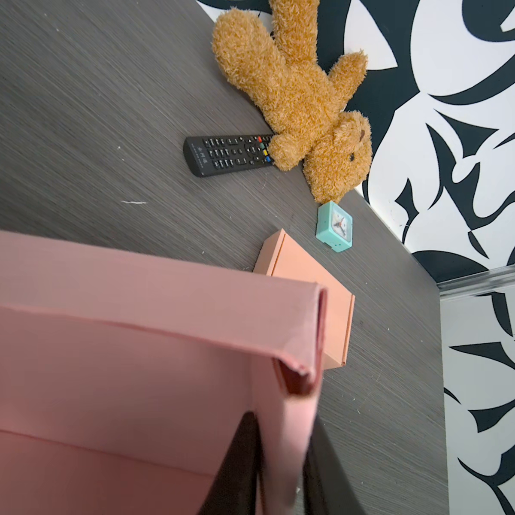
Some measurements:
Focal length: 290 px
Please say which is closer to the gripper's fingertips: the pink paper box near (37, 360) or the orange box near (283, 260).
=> pink paper box
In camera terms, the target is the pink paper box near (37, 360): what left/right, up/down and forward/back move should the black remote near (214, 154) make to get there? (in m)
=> 0.023 to the left; 0.160 down; 0.228 back
